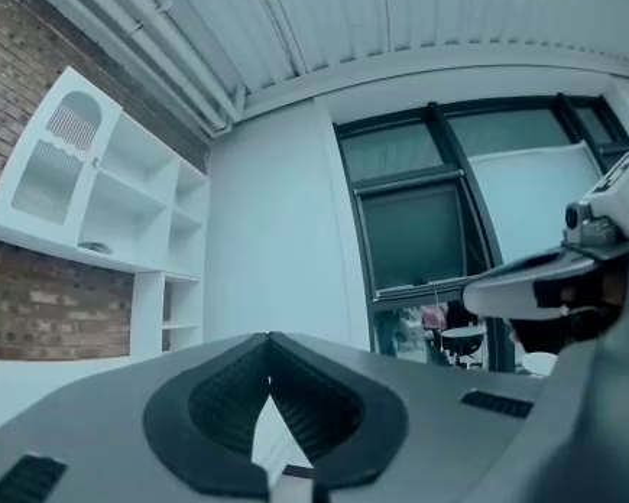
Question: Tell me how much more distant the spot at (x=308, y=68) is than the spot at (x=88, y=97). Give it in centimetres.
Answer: 107 cm

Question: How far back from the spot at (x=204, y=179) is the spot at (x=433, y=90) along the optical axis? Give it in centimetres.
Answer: 32 cm

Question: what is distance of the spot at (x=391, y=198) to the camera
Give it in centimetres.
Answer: 172 cm

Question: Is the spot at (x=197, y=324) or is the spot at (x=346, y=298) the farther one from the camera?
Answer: the spot at (x=346, y=298)

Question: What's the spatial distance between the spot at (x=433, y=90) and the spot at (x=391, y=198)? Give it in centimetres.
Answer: 104 cm

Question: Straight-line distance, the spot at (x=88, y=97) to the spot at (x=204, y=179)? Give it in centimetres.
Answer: 81 cm

